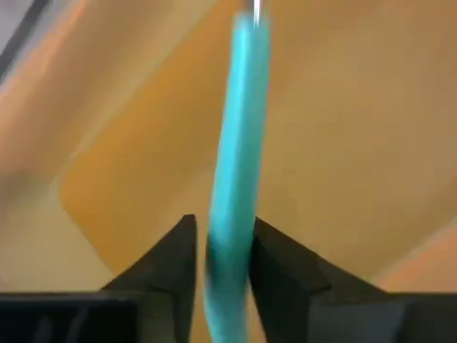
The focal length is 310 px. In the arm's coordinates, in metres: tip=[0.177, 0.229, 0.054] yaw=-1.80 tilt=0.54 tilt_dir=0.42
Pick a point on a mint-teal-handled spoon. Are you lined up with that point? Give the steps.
Mint-teal-handled spoon: pixel (235, 162)
Going straight down, the gripper lands at: (221, 228)
Offset right in the image ≈ 0.010 m
Offset up in the image ≈ 0.021 m
Image right, in the arm's axes = (cos(yaw), sin(yaw)) = (cos(-1.80), sin(-1.80)) = (-0.227, -0.974)
Image up, in the arm's axes = (-sin(yaw), cos(yaw)) = (0.974, -0.227)
Move = offset right * image right + offset up * image up = 0.010 * (-0.227, -0.974) + 0.021 * (0.974, -0.227) = (0.018, -0.015) m
Target = tip + move = (0.177, 0.229) + (0.018, -0.015) = (0.195, 0.214) m
Distance to move = sqrt(0.018^2 + (-0.015)^2) = 0.023 m
Lined up (within 0.02 m)? 0.023 >= 0.02, so no
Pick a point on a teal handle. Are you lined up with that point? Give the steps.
Teal handle: pixel (228, 229)
Going straight down, the gripper lands at: (221, 228)
Offset right in the image ≈ 0.008 m
Offset up in the image ≈ 0.002 m
Image right, in the arm's axes = (cos(yaw), sin(yaw)) = (cos(-1.80), sin(-1.80)) = (-0.227, -0.974)
Image up, in the arm's axes = (-sin(yaw), cos(yaw)) = (0.974, -0.227)
Move = offset right * image right + offset up * image up = 0.008 * (-0.227, -0.974) + 0.002 * (0.974, -0.227) = (0.000, -0.008) m
Target = tip + move = (0.177, 0.229) + (0.000, -0.008) = (0.177, 0.221) m
Distance to move = sqrt(0.000^2 + (-0.008)^2) = 0.008 m
Lined up (within 0.02 m)? 0.008 < 0.02, so yes
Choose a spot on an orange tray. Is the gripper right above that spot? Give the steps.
Orange tray: pixel (362, 143)
Going straight down, the gripper lands at: (221, 228)
Offset right in the image ≈ 0.054 m
Offset up in the image ≈ 0.036 m
Image right, in the arm's axes = (cos(yaw), sin(yaw)) = (cos(-1.80), sin(-1.80)) = (-0.227, -0.974)
Image up, in the arm's axes = (-sin(yaw), cos(yaw)) = (0.974, -0.227)
Move = offset right * image right + offset up * image up = 0.054 * (-0.227, -0.974) + 0.036 * (0.974, -0.227) = (0.023, -0.061) m
Target = tip + move = (0.177, 0.229) + (0.023, -0.061) = (0.200, 0.168) m
Distance to move = sqrt(0.023^2 + (-0.061)^2) = 0.065 m
Lined up (within 0.02 m)? 0.065 >= 0.02, so no
